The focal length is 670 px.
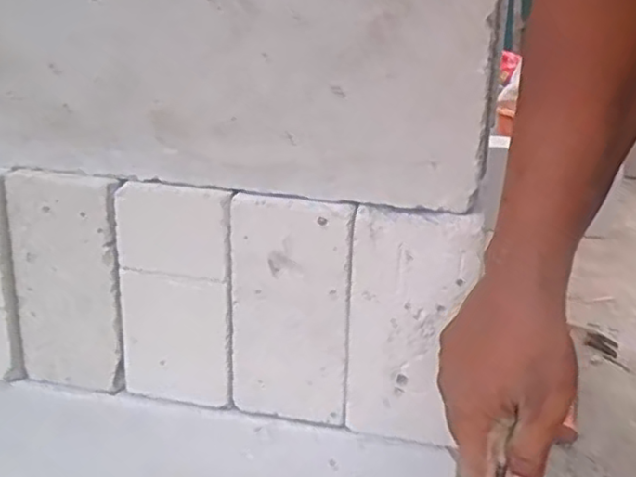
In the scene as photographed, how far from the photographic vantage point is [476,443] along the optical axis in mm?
427

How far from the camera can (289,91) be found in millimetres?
497

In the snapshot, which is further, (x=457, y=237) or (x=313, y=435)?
(x=313, y=435)

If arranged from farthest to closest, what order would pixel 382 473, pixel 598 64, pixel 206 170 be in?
pixel 382 473
pixel 206 170
pixel 598 64

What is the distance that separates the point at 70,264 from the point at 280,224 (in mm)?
195

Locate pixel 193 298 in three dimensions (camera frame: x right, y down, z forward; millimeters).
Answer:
(-103, 48, 575)

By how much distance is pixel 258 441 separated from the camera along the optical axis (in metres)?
0.611

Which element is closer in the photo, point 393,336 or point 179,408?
point 393,336

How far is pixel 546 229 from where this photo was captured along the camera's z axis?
394mm

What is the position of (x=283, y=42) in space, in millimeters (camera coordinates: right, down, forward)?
(-25, -147, 485)

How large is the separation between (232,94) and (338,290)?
0.174m

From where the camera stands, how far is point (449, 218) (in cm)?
50.0

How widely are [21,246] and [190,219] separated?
162mm

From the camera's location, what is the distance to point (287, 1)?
0.471 meters

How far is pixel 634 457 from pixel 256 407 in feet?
1.832

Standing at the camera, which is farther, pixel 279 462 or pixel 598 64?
pixel 279 462

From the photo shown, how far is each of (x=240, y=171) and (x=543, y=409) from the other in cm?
28.0

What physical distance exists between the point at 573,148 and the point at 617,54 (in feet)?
0.195

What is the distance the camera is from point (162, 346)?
23.73 inches

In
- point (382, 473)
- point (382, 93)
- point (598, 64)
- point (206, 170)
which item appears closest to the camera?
point (598, 64)

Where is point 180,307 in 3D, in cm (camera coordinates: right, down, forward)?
(-11.5, 5.6, 58.3)

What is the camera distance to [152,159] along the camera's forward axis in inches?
21.58

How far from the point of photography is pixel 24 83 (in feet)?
1.825
